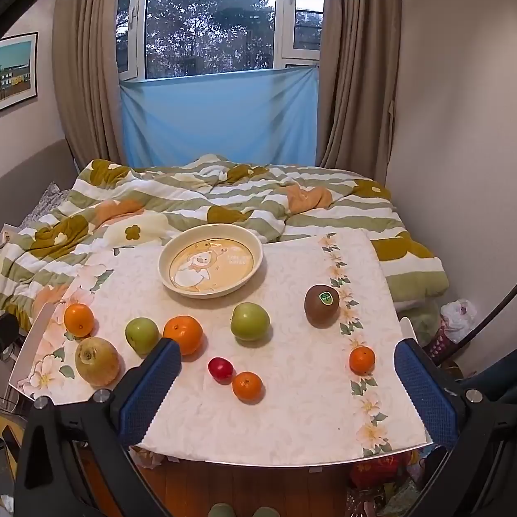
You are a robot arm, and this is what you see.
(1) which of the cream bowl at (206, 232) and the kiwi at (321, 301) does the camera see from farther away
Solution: The cream bowl sits farther back.
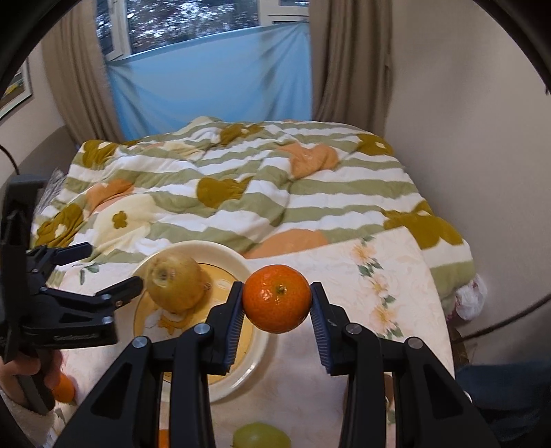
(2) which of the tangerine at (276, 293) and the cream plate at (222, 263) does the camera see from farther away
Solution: The cream plate sits farther back.
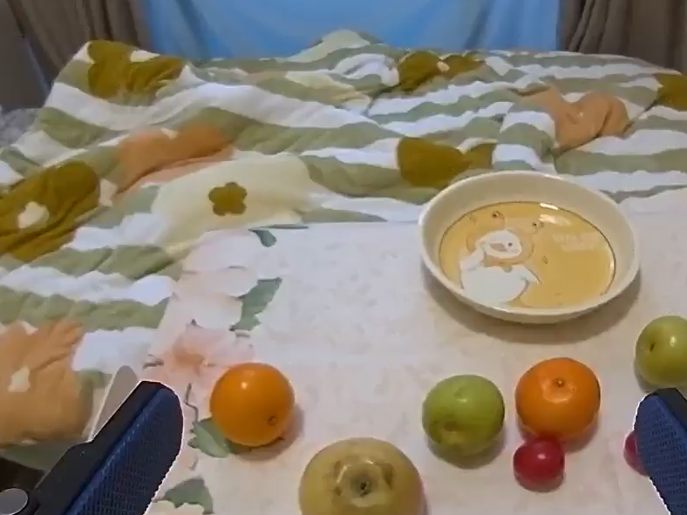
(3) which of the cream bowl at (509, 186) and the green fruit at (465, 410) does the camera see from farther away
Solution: The cream bowl sits farther back.
